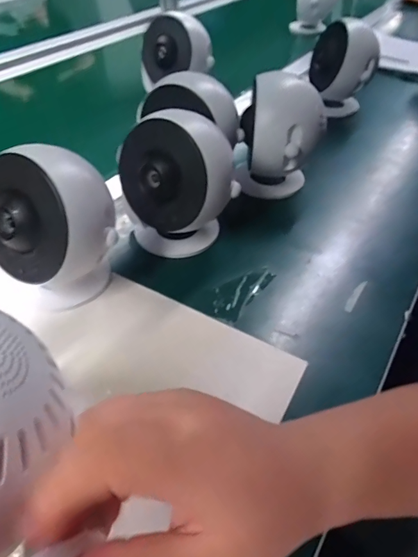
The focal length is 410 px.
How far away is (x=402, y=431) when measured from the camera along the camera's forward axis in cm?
25.2

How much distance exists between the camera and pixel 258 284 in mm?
410

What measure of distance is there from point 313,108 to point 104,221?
10.09 inches

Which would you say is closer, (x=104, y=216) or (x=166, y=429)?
(x=166, y=429)

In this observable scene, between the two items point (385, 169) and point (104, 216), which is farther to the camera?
point (385, 169)

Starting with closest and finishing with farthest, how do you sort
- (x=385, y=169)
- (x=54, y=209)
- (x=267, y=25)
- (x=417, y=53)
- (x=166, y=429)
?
(x=166, y=429)
(x=54, y=209)
(x=385, y=169)
(x=417, y=53)
(x=267, y=25)

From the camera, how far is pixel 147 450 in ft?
0.43

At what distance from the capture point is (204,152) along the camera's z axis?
363 mm

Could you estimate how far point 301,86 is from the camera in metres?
0.43

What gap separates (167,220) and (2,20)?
1261 mm

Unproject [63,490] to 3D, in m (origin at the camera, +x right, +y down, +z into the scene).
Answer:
(-0.044, 0.064, 0.125)

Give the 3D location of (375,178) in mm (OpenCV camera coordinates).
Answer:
(249, -149, 617)

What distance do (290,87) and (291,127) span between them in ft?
0.13

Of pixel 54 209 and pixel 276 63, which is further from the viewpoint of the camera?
pixel 276 63

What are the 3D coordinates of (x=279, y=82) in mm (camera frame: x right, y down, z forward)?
(74, -207, 433)

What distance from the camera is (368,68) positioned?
2.001 ft

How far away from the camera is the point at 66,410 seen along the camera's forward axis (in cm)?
17.1

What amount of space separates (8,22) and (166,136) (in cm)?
127.1

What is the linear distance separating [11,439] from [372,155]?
2.010 feet

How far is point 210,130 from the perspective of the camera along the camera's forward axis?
0.38 m

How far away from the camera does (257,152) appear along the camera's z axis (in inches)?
18.18

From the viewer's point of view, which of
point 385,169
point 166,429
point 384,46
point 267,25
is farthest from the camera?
point 267,25
